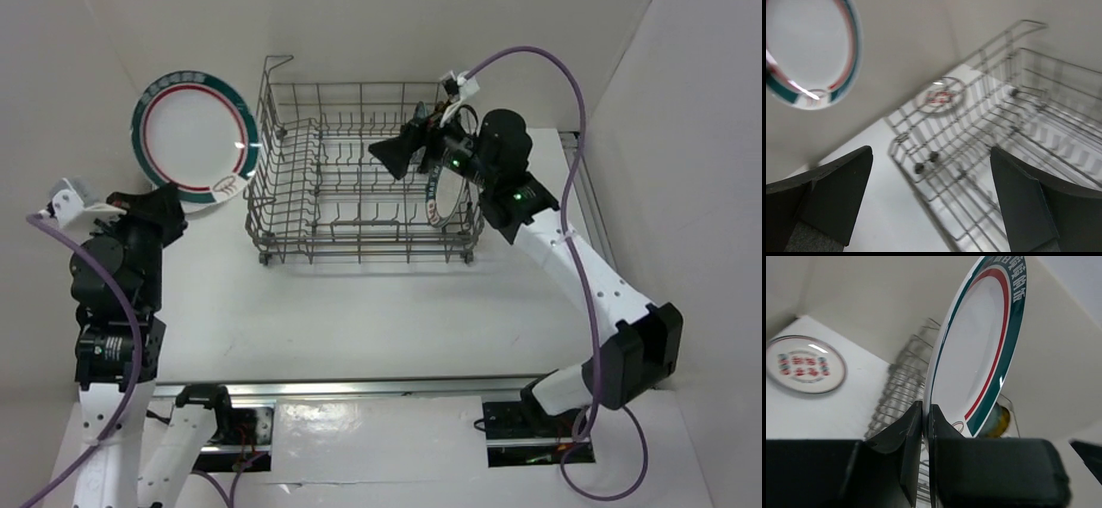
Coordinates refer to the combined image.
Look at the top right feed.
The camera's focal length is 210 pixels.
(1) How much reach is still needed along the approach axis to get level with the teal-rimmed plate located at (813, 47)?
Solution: Around 7.8 inches to go.
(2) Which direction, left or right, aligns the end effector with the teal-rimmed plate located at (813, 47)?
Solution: Left.
